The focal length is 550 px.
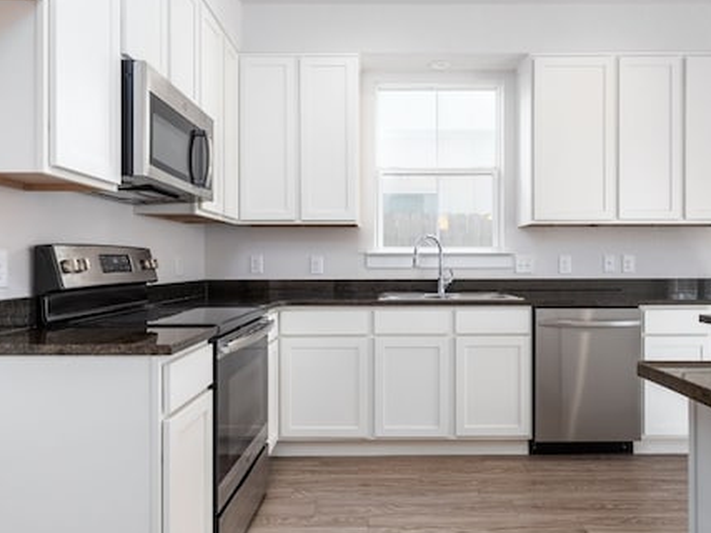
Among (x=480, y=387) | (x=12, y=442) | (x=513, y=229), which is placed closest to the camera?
(x=12, y=442)

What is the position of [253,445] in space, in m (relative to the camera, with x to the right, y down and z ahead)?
(-0.43, 0.77, 2.43)

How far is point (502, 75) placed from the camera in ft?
12.3

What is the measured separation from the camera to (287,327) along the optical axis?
3219 mm

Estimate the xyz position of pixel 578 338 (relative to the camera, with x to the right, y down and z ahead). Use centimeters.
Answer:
(129, 42, 306)

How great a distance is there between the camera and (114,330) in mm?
1872

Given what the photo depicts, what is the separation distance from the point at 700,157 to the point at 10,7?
3476 millimetres

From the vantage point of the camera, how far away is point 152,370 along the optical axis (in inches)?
62.0

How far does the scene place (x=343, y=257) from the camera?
381 centimetres

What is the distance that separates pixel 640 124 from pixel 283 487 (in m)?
2.95

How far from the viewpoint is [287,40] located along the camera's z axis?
354cm

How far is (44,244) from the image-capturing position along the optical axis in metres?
2.07

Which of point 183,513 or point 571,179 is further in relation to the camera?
point 571,179

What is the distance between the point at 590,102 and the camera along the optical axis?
3299 millimetres

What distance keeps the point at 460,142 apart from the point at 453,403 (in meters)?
1.81

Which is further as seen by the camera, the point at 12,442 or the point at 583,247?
the point at 583,247

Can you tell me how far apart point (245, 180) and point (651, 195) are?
253 centimetres

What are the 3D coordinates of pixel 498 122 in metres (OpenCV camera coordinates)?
(1.01, -1.01, 3.77)

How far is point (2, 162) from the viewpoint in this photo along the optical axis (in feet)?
5.10

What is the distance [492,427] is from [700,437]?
2.16m

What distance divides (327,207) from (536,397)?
170 cm

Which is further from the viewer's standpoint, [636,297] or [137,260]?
[636,297]

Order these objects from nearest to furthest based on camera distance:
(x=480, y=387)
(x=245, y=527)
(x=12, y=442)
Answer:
1. (x=12, y=442)
2. (x=245, y=527)
3. (x=480, y=387)
